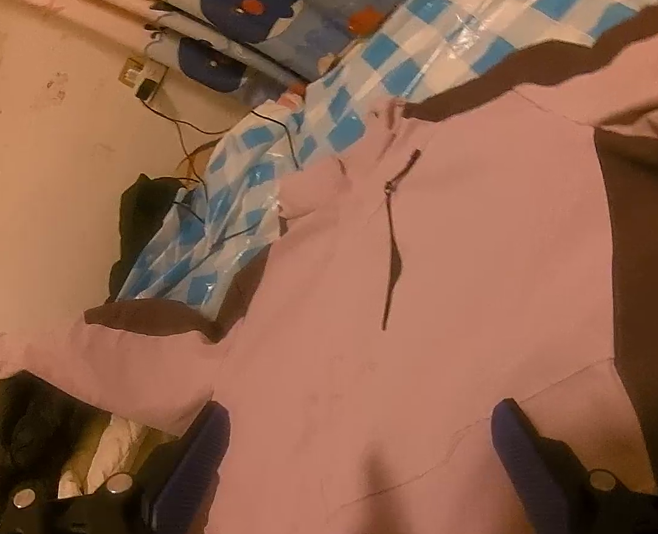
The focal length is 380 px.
* **short dark neck zip in view:** true
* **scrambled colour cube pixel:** can't see any scrambled colour cube
